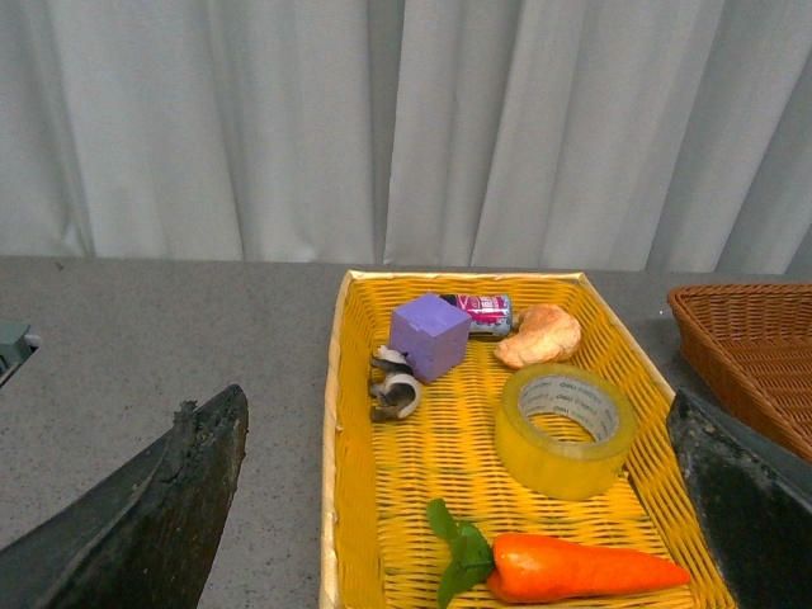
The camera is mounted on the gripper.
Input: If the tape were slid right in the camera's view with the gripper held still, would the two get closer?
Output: No.
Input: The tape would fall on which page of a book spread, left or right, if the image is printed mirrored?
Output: Left.
